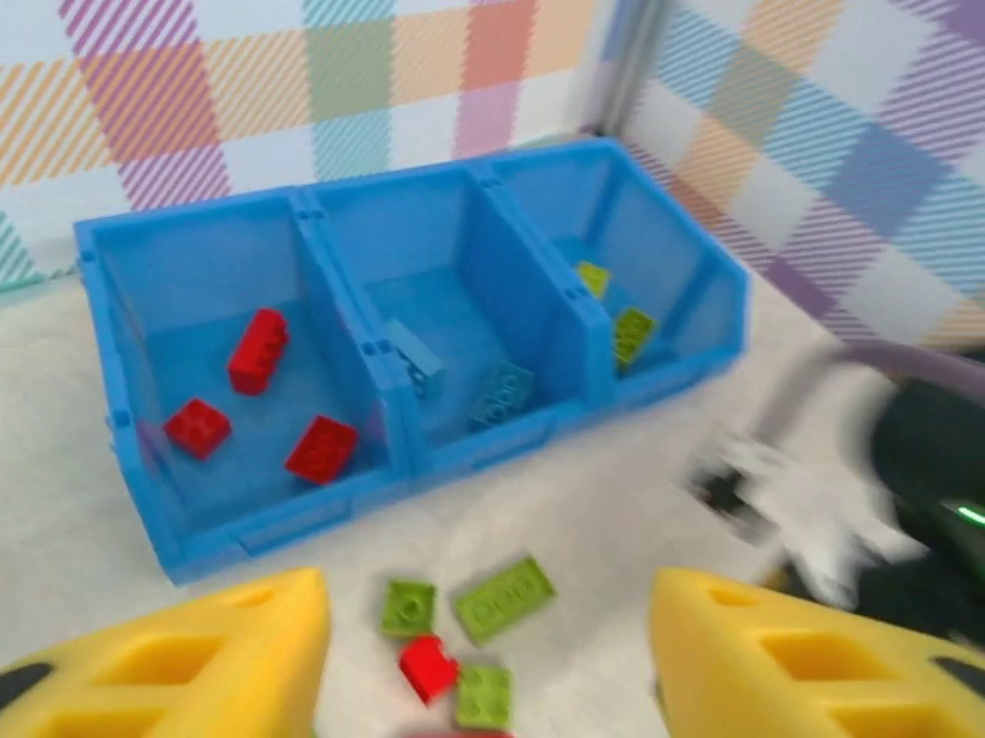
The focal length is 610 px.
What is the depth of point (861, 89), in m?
0.592
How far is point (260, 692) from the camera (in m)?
0.069
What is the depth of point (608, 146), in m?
0.574
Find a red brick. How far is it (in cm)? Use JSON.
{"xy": [430, 668], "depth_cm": 34.6}
